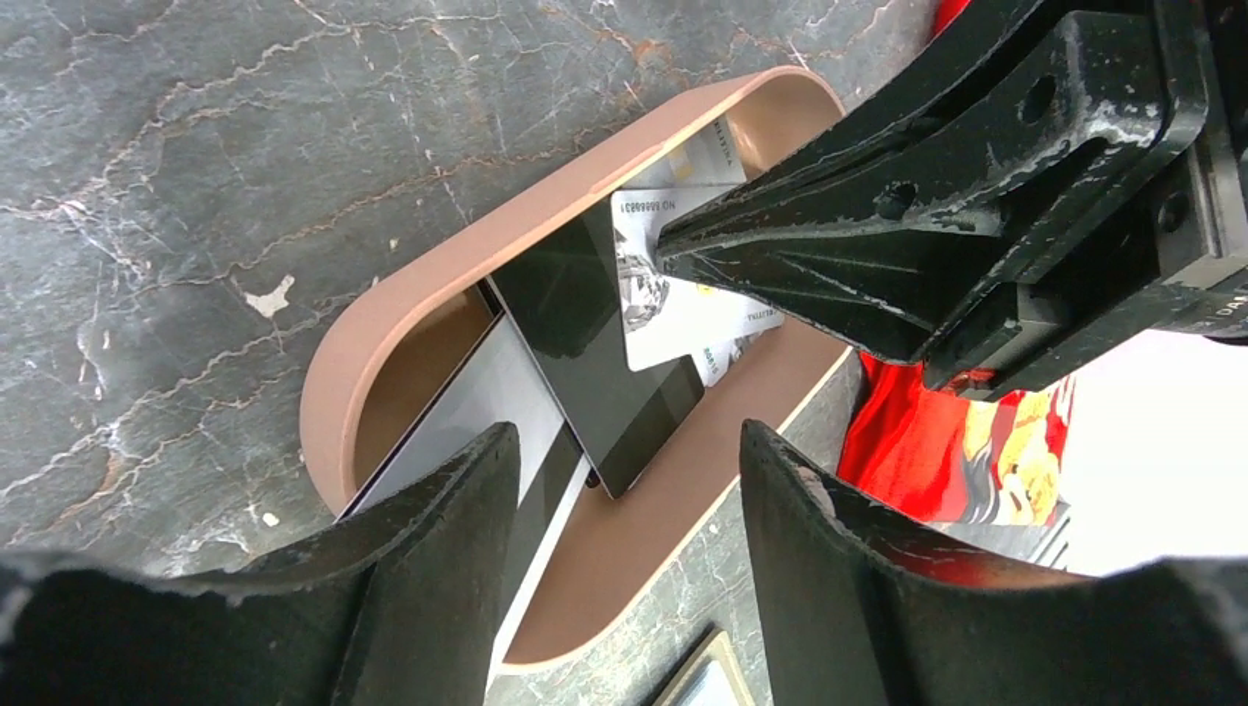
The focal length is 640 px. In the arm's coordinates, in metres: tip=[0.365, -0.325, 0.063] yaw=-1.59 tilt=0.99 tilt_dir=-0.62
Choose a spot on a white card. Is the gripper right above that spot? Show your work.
White card: pixel (682, 315)
Where the gripper would land: (552, 413)
Offset right in the image ≈ 0.055 m
Offset up in the image ≈ 0.024 m
Image right, in the arm's axes = (cos(yaw), sin(yaw)) = (cos(-1.59), sin(-1.59)) = (-0.019, -1.000)
Image up, in the arm's axes = (-sin(yaw), cos(yaw)) = (1.000, -0.019)
Move = offset right * image right + offset up * image up = 0.055 * (-0.019, -1.000) + 0.024 * (1.000, -0.019) = (0.023, -0.055) m
Goal = tip + move = (0.365, -0.325) + (0.023, -0.055) = (0.388, -0.380) m
Distance to move = sqrt(0.023^2 + (-0.055)^2) = 0.060 m
Lined up (within 0.02 m)? 0.060 >= 0.02, so no
